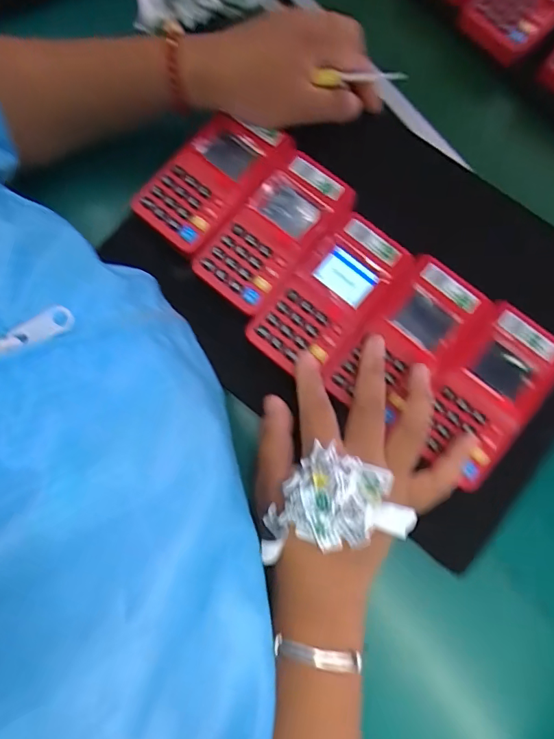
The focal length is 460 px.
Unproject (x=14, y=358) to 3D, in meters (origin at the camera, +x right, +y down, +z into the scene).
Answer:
(-0.104, -0.004, 0.182)

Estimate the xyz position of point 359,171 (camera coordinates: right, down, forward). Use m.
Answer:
(0.077, -0.184, 0.425)

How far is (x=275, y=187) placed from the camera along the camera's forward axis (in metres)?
0.34

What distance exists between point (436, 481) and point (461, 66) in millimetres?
350

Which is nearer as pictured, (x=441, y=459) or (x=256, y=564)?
(x=256, y=564)

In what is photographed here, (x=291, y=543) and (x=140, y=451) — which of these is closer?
(x=140, y=451)

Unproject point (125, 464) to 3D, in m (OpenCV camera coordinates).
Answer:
(-0.065, 0.041, 0.197)

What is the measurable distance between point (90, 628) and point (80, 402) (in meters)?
0.09

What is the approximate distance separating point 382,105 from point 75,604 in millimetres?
401

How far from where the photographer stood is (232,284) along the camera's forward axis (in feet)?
1.07

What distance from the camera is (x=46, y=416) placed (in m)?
0.18

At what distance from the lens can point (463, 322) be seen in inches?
12.27

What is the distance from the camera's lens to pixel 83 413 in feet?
0.64

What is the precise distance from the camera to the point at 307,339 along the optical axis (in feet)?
1.03

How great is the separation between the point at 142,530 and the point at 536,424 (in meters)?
0.26

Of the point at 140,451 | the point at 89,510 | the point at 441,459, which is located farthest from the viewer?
the point at 441,459

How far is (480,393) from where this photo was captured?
1.006ft

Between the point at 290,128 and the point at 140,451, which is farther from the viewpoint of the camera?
the point at 290,128

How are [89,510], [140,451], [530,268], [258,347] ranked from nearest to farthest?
[89,510] → [140,451] → [258,347] → [530,268]

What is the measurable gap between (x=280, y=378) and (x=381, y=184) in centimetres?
23.7

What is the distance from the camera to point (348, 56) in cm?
32.0

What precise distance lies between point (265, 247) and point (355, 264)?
2.57 inches

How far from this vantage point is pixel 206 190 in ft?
1.09
